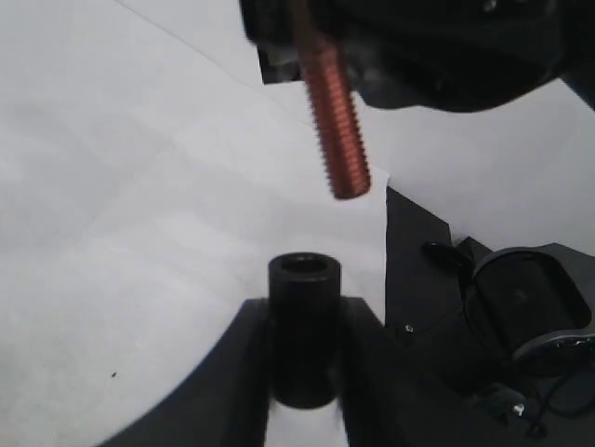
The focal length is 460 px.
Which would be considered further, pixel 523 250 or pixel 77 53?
pixel 77 53

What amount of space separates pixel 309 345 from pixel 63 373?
0.252 m

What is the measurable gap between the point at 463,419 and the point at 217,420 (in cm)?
3.6

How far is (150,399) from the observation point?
12.14 inches

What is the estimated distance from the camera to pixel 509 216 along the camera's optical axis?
0.732 meters

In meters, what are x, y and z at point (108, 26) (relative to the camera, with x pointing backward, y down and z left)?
(-0.601, -0.230, 0.246)

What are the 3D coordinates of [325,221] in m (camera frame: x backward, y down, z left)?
(-0.549, 0.021, -0.033)

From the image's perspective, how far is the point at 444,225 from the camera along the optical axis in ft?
2.419

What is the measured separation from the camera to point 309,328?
0.339ft

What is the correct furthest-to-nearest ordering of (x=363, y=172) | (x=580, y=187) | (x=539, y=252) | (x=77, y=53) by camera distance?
(x=580, y=187)
(x=77, y=53)
(x=539, y=252)
(x=363, y=172)

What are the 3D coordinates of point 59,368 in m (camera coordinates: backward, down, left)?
(-0.293, 0.104, 0.151)

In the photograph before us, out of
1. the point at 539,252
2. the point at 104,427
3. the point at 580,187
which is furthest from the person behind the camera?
the point at 580,187

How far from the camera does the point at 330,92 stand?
0.102m

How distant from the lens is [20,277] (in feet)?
1.049

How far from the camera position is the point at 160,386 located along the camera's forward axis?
31.7 cm

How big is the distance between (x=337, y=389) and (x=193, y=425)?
5.2cm

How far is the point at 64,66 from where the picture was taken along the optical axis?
49.9cm

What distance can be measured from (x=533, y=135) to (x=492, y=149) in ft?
0.181

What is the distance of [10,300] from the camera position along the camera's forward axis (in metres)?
0.306

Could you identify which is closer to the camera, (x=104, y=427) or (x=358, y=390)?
(x=358, y=390)

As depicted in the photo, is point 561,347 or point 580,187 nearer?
point 561,347

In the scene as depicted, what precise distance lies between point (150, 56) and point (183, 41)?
8.6 cm

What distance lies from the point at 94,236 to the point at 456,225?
0.575 metres
